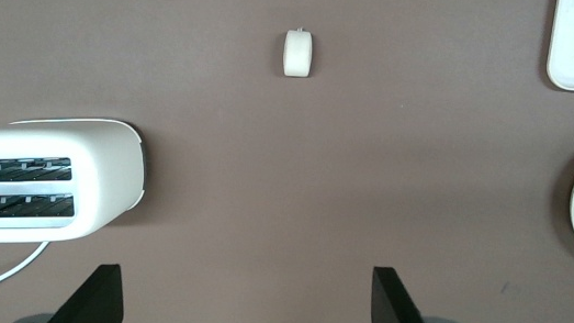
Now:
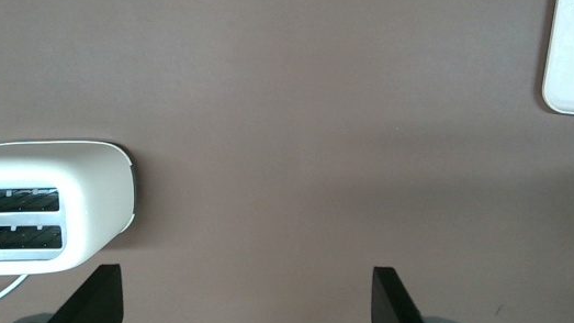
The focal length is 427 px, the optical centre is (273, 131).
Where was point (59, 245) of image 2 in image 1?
[72, 214]
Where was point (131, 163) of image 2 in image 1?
[140, 140]
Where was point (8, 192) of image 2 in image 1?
[23, 165]
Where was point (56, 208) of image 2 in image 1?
[69, 178]
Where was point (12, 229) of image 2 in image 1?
[27, 200]
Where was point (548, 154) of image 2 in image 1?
[553, 131]
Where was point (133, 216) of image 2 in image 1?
[142, 193]
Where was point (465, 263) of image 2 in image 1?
[470, 240]
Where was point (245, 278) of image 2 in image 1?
[252, 254]
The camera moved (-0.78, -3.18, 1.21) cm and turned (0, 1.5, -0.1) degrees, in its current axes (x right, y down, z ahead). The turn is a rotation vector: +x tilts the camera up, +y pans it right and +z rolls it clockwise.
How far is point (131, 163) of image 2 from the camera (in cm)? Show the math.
Match in image 1: (140, 140)
Lens distortion: small
With the camera's turn undone = (140, 140) rotated by (0, -1.5, 0.1) degrees = (128, 140)
Parallax in y = 140 - 163 = -23 px
Pixels from centre = 140 - 131 = 9 px
Depth = (focal length · move down - pixels from centre · move ahead) / parallax = (427 · (-3.18) - 9 · 1.21) / (-23) = (-1357.86 - 10.89) / (-23) = -1368.75 / (-23) = 59.5 cm
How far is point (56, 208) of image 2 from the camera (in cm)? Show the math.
Match in image 1: (69, 178)
Lens distortion: small
With the camera's turn undone = (69, 178) rotated by (0, -1.5, 0.1) degrees = (55, 178)
Parallax in y = 178 - 208 = -30 px
Pixels from centre = 178 - 131 = 47 px
Depth = (focal length · move down - pixels from centre · move ahead) / parallax = (427 · (-3.18) - 47 · 1.21) / (-30) = (-1357.86 - 56.87) / (-30) = -1414.73 / (-30) = 47.2 cm
